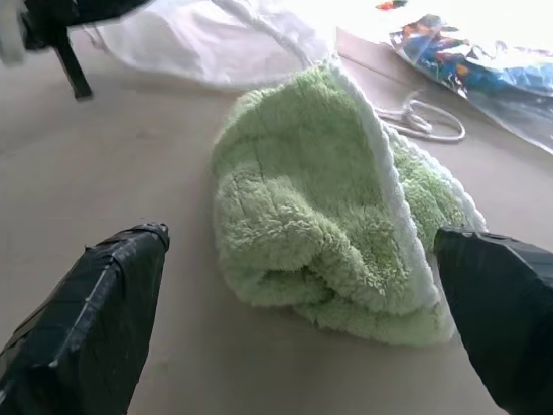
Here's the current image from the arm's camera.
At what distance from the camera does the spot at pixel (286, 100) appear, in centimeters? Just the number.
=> 20.6
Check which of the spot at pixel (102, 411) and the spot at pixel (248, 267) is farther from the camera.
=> spot at pixel (248, 267)
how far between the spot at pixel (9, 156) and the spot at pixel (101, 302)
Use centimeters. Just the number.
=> 21.5
